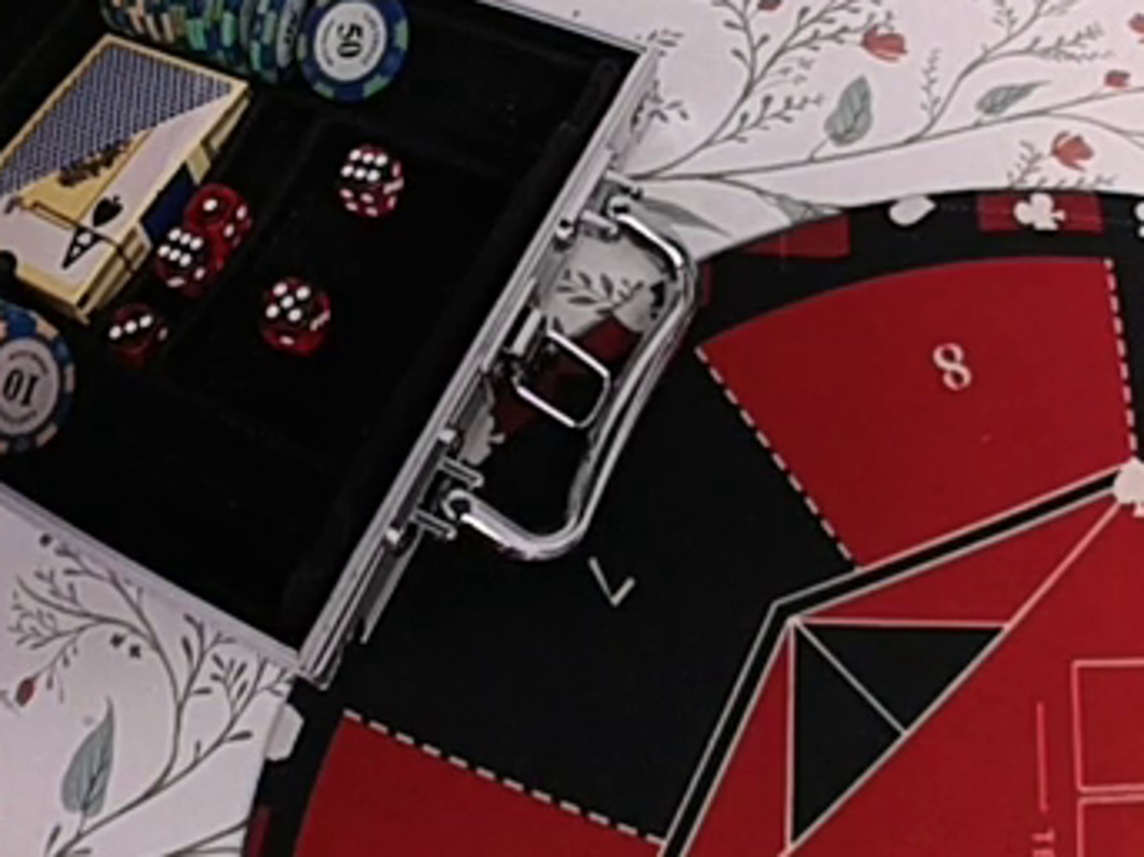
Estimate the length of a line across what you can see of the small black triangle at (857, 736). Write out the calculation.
Physical size ≈ 2.6 cm
Edge pixels: (796, 735), (896, 737)
Size in pixels = √((896 − 796)² + (737 − 735)²) = 100 px
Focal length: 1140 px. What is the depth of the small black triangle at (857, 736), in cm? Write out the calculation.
Distance = focal length × physical size / size in pixels = 1140 × 2.6 / 100 = 29.6 cm
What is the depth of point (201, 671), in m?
0.278
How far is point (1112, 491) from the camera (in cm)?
30.9
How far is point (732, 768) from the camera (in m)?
0.274
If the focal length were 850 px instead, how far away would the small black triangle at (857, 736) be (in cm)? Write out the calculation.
Distance = focal length × physical size / size in pixels = 850 × 2.6 / 100 = 22.1 cm
